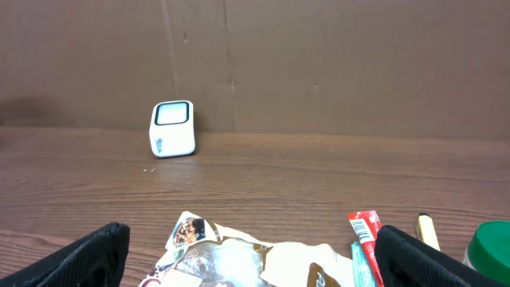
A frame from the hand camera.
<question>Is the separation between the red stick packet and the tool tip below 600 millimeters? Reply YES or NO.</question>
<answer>YES.</answer>
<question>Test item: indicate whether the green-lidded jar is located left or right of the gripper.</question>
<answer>right</answer>
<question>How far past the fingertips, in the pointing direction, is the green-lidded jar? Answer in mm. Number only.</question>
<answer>75</answer>
